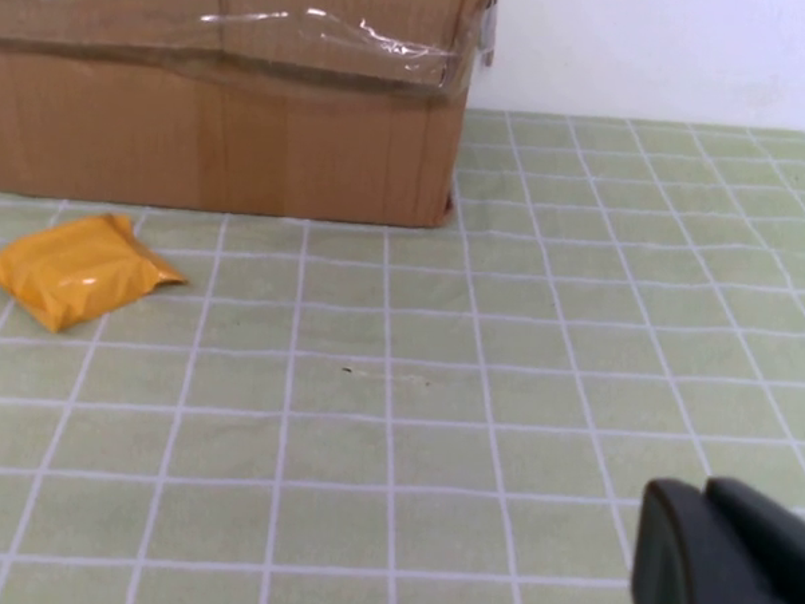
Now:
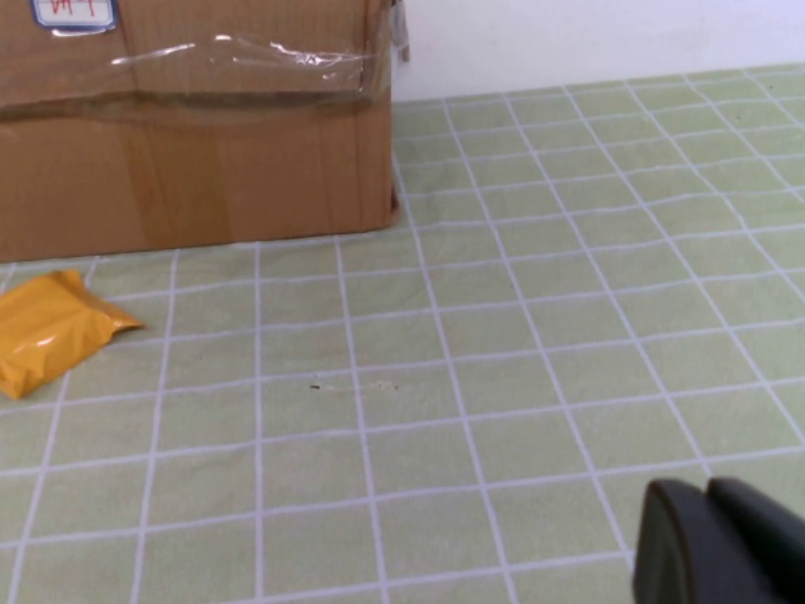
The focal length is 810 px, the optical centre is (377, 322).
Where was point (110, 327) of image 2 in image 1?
[155, 277]
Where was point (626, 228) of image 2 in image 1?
[673, 267]
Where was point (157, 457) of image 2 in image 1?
[184, 411]
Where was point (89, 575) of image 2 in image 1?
[103, 514]
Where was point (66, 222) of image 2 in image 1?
[125, 169]
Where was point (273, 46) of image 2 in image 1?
[363, 28]
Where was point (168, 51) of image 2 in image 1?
[259, 16]
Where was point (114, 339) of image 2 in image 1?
[156, 290]
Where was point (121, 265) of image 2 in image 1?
[171, 220]
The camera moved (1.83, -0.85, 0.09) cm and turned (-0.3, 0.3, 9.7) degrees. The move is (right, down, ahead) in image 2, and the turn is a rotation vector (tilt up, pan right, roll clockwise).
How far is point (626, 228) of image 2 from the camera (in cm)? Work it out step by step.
Same point in image 1: (673, 267)
Lens distortion: small
Without the rotation = (673, 267) rotated by (0.3, -0.3, -9.7) degrees = (655, 214)
Shift in x = 655 - 626 = 29 px
Pixels from centre = 655 - 377 = 278 px
Depth = (focal length · move right - pixels from centre · move ahead) / shift = (810 · 1.83 - 278 · 0.09) / 29 = (1482.3 - 25.02) / 29 = 1457.28 / 29 = 50.3 cm
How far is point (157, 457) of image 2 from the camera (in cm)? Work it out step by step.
Same point in image 1: (184, 411)
Lens distortion: small
Without the rotation = (184, 411) rotated by (0.3, -0.3, -9.7) degrees = (197, 438)
Shift in x = 197 - 157 = 40 px
Pixels from centre = 197 - 377 = -180 px
Depth = (focal length · move right - pixels from centre · move ahead) / shift = (810 · 1.83 - (-180) · 0.09) / 40 = (1482.3 - (-16.2)) / 40 = 1498.5 / 40 = 37.5 cm
